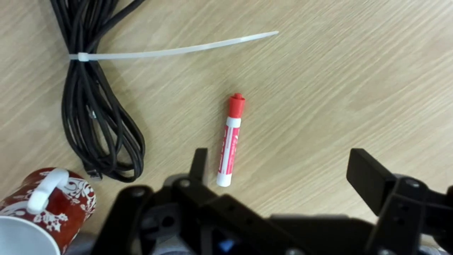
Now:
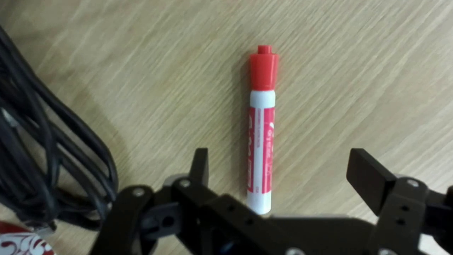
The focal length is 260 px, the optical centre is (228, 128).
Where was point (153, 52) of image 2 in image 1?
[176, 87]
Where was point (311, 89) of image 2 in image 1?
[262, 119]
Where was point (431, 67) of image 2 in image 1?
[331, 117]
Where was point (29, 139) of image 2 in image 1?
[99, 125]
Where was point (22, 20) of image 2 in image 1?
[107, 59]
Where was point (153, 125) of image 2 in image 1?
[168, 126]
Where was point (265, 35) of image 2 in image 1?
[240, 87]
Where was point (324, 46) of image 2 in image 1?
[272, 97]
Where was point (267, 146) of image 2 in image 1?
[232, 148]
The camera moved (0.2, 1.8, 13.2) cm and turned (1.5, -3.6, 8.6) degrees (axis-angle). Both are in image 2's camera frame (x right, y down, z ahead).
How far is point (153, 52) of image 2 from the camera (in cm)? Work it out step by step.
Match in image 1: (176, 87)
Lens distortion: small
With the camera's turn undone = (176, 87) rotated by (-1.5, 3.6, -8.6) degrees = (188, 101)
Shift in y = 101 − 52 = 49 px
Pixels from centre = 101 − 128 = -27 px
Depth = (focal length × move down − pixels from centre × move ahead) ÷ shift = (260 × 1.8 − (-27) × 13.2) ÷ 49 = (468 − (-356.4)) ÷ 49 = 824.4 ÷ 49 = 16.8 cm
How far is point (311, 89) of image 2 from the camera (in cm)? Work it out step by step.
Match in image 1: (262, 119)
Lens distortion: small
With the camera's turn undone = (262, 119) rotated by (-1.5, 3.6, -8.6) degrees = (277, 119)
Shift in x = 277 − 311 = -34 px
Pixels from centre = 277 − 228 = 49 px
Depth = (focal length × move right − pixels from centre × move ahead) ÷ shift = (260 × 0.2 − 49 × 13.2) ÷ (-34) = (52 − 646.8) ÷ (-34) = -594.8 ÷ (-34) = 17.5 cm
